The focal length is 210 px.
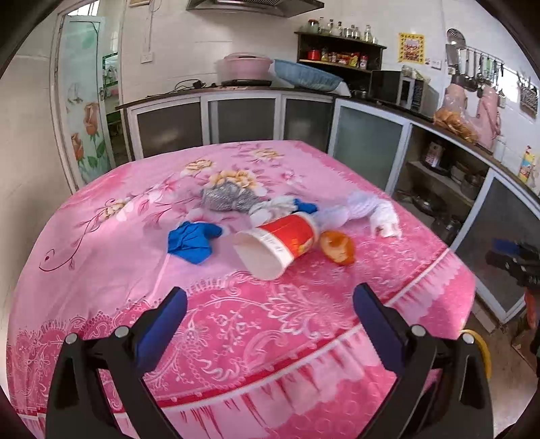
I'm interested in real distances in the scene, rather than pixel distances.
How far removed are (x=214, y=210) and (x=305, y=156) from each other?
1.211ft

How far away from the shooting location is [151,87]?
1.109 m

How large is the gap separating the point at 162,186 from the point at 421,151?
143.2 cm

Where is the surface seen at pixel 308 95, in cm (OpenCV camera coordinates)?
(26.5, -91.2, 117.7)

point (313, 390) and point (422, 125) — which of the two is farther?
point (422, 125)

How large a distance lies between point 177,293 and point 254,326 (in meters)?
0.121

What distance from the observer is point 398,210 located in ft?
1.302

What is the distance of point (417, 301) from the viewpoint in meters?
0.212

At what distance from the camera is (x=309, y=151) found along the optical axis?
634mm

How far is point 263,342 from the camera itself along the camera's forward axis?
7.07 inches

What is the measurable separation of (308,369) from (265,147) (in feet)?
2.036

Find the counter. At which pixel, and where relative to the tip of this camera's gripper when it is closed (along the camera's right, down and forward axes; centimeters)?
(236, 93), offset (-18.9, -80.1, 84.9)

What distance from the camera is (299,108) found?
4.051 feet

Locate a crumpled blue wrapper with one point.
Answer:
(191, 241)

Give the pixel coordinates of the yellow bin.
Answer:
[481, 344]

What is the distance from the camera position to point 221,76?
1.305 meters

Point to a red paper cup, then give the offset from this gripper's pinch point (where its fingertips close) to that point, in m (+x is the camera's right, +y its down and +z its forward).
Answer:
[278,241], offset (0.010, -0.022, 0.085)

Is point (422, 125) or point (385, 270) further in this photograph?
point (422, 125)

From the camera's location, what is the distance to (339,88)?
59.41 inches

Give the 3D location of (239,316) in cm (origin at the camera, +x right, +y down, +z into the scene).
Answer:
(-3.2, 9.0, 20.2)

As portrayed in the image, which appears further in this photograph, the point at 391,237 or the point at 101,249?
the point at 391,237

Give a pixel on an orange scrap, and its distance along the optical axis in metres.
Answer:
(338,248), 0.263 metres
